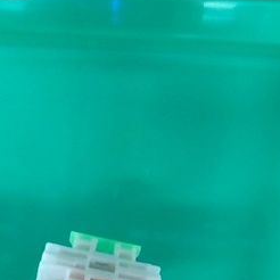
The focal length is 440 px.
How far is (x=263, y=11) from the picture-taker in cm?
15.9

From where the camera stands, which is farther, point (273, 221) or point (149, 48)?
point (273, 221)

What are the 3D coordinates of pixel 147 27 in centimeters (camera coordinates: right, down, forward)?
(0.2, -3.9, 16.1)

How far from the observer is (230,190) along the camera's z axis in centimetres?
21.5

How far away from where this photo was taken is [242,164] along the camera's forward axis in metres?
0.210

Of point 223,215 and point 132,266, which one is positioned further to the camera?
point 223,215

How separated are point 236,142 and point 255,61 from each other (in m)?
0.037

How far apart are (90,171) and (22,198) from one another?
3.8cm

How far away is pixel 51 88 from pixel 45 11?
0.143 feet

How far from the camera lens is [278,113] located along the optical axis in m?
0.201

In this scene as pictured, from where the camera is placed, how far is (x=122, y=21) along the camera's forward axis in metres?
0.159

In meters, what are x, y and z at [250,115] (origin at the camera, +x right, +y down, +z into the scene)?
(0.048, -0.010, 0.202)

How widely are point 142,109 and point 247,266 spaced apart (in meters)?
0.103

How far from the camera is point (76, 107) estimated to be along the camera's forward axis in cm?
19.8

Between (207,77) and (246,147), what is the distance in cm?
3.8

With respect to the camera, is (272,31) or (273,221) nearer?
(272,31)

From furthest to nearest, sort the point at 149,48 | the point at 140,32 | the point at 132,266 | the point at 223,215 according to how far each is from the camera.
the point at 223,215
the point at 149,48
the point at 140,32
the point at 132,266

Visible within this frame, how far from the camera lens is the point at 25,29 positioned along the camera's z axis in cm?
16.1

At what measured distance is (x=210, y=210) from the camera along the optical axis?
219mm

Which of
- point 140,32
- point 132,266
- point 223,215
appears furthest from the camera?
point 223,215

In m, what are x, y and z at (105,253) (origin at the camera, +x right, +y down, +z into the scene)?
(-0.011, 0.035, 0.132)

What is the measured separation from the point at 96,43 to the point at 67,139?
0.149 feet

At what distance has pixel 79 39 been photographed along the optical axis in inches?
7.32
